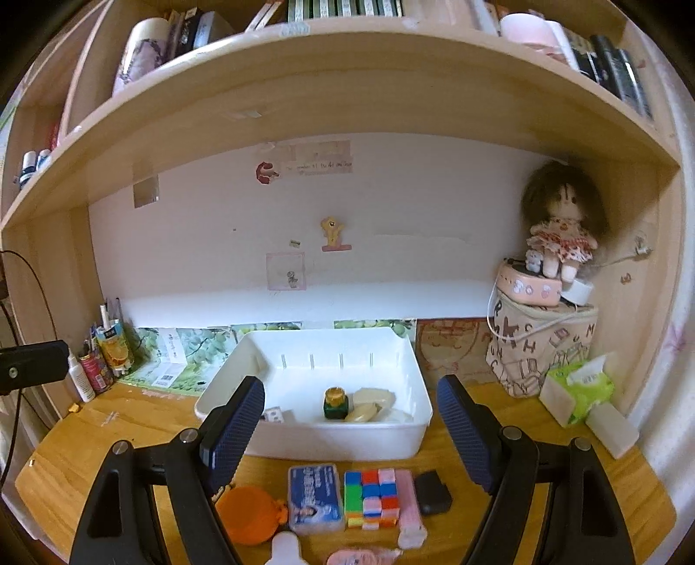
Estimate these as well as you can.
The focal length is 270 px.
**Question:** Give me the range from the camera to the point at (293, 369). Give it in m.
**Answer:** about 0.531 m

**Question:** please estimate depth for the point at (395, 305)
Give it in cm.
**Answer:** about 48.8 cm

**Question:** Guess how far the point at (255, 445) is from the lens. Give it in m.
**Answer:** about 0.310 m

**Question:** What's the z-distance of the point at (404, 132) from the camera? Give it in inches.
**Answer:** about 14.6 in

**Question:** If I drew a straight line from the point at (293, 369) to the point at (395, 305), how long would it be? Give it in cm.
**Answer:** about 24.2 cm

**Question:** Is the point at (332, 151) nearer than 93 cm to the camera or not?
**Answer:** yes

